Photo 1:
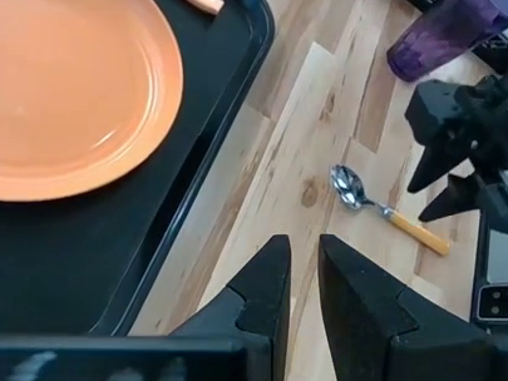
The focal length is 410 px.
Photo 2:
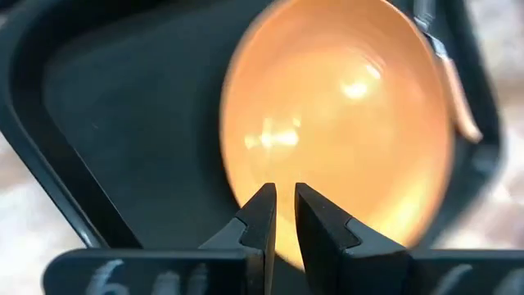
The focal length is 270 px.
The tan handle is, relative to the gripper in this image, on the right.
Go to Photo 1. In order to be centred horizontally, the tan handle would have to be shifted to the left.
